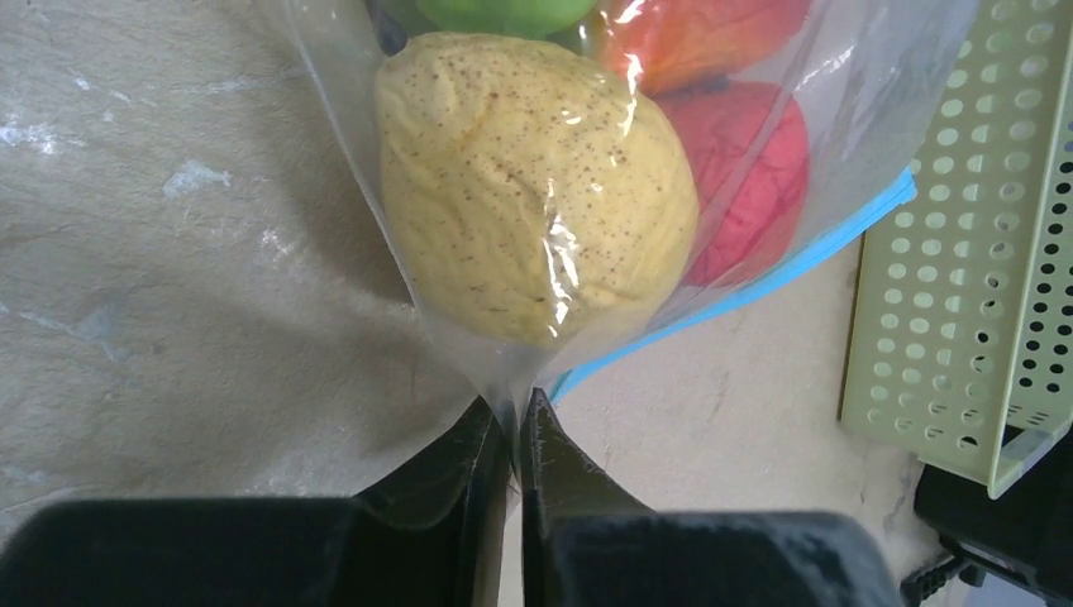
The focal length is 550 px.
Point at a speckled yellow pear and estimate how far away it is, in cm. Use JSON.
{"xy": [538, 180], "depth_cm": 10.0}
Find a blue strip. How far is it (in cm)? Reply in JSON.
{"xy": [900, 192], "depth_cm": 25.1}
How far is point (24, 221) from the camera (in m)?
0.11
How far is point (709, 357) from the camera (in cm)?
25.8
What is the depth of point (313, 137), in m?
0.14
